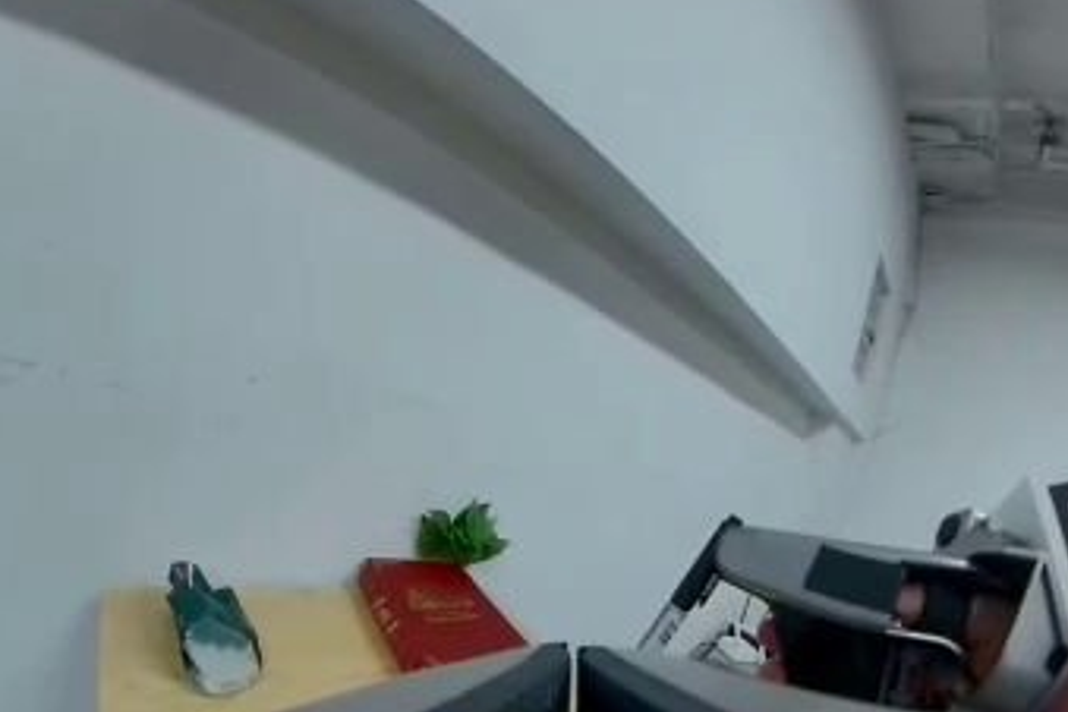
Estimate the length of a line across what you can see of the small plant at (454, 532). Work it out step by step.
Actual size ≈ 15.2 cm
Endpoints: (417, 532), (499, 532)
Apparent size = 499 - 417 = 82 px
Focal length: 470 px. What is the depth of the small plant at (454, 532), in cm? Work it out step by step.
Depth = focal length * actual size / apparent size = 470 * 15.2 / 82 = 87.1 cm
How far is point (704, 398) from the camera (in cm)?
136.2
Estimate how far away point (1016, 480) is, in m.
1.980
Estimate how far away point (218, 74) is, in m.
0.408
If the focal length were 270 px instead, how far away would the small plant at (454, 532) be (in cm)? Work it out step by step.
Depth = focal length * actual size / apparent size = 270 * 15.2 / 82 = 50.0 cm
